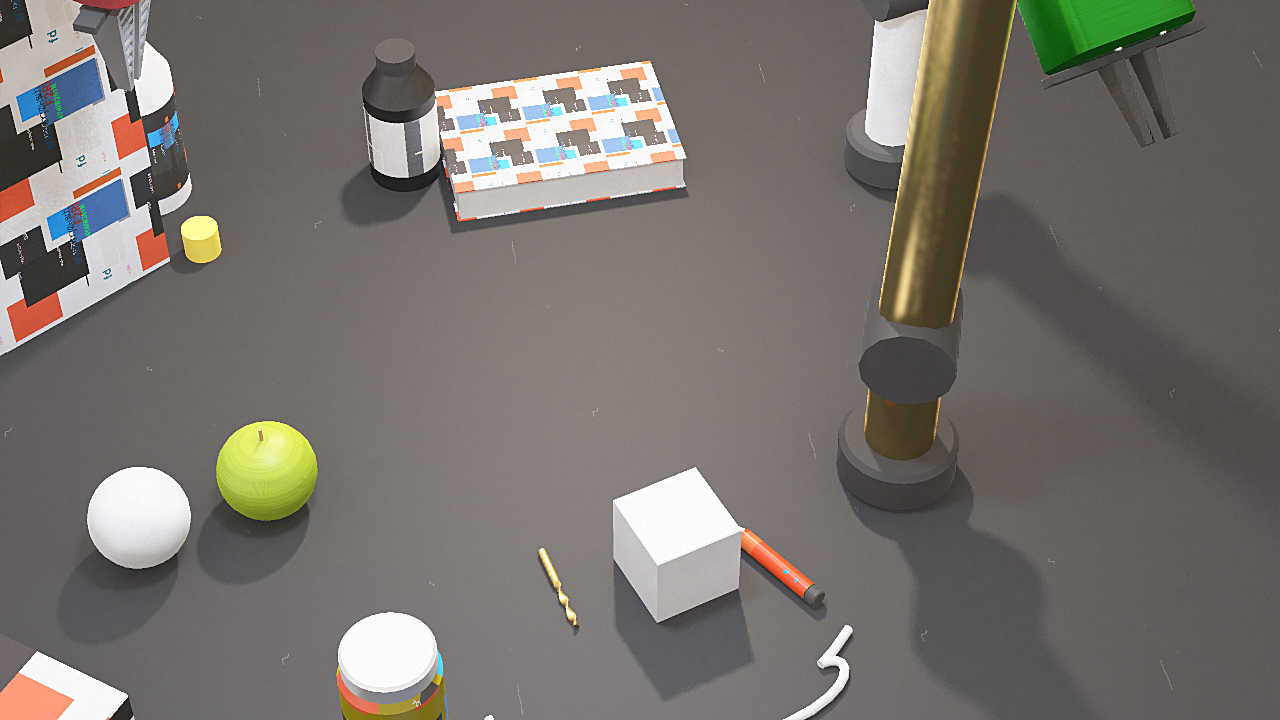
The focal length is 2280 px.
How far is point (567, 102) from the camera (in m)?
1.804
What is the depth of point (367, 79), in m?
1.731
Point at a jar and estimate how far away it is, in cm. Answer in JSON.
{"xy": [391, 671], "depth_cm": 127.2}
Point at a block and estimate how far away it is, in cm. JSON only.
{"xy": [676, 544], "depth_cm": 145.1}
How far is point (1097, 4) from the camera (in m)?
1.371
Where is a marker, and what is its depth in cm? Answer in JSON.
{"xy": [781, 568], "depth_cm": 150.0}
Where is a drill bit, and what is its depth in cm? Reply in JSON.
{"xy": [557, 585], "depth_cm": 150.0}
